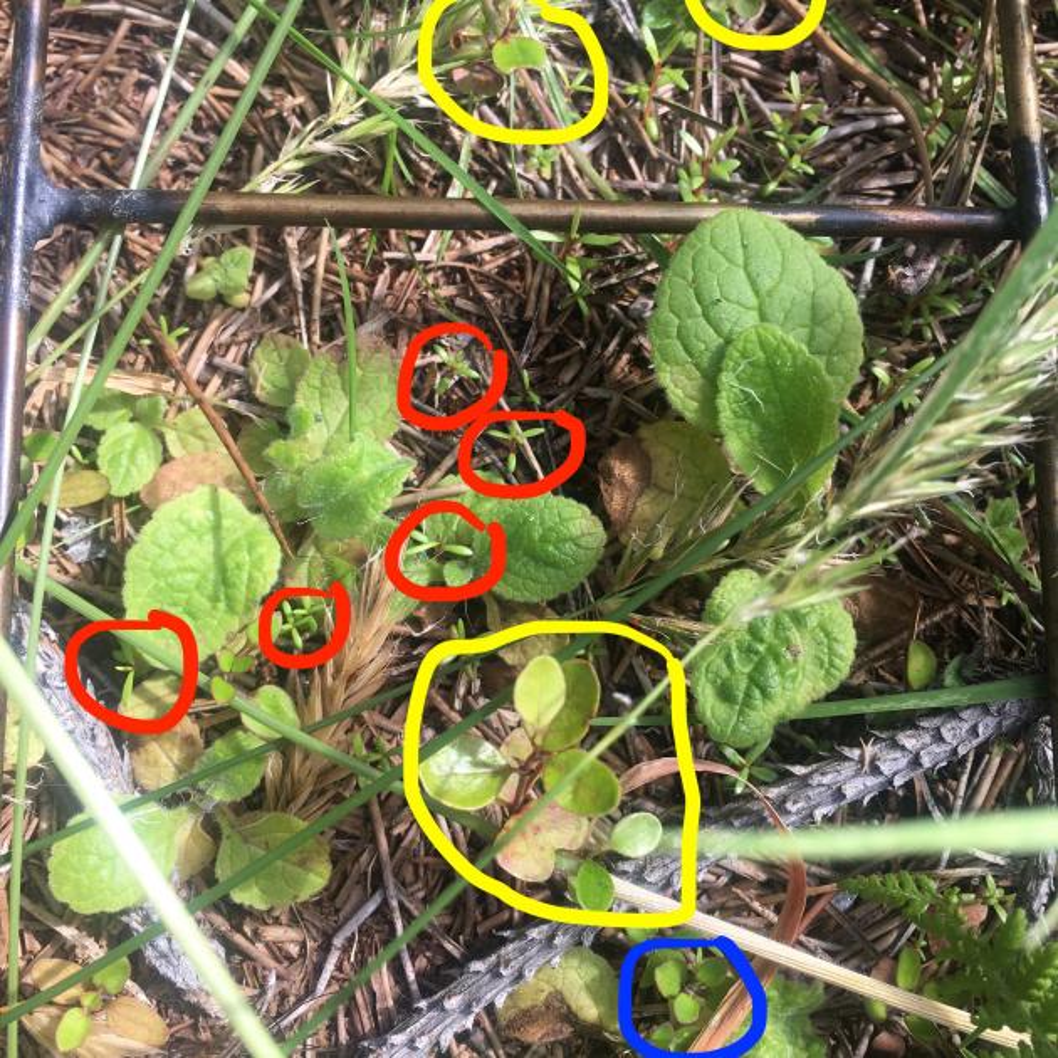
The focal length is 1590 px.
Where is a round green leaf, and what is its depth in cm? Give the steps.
Pixel: (539, 544)
Opposite edges: (429, 526), (602, 553)
Apparent size = √((602 - 429)² + (553 - 526)²) = 175 px
Physical size ≈ 1.8 cm
Distance from the camera = focal length × physical size / apparent size = 1590 × 1.8 / 175 = 16.4 cm
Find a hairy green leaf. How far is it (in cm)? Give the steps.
Pixel: (746, 298)
Opposite edges: (650, 331), (845, 284)
Apparent size = √((845 - 650)² + (331 - 284)²) = 201 px
Physical size ≈ 2.0 cm
Distance from the camera = focal length × physical size / apparent size = 1590 × 2.0 / 201 = 15.8 cm
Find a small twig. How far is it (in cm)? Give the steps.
Pixel: (217, 429)
Opposite edges: (146, 313), (293, 556)
Apparent size = √((293 - 146)² + (556 - 313)²) = 284 px
Physical size ≈ 3.0 cm
Distance from the camera = focal length × physical size / apparent size = 1590 × 3.0 / 284 = 16.8 cm
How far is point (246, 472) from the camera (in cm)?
16.7
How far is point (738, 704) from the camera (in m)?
0.160
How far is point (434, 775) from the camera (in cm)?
15.3
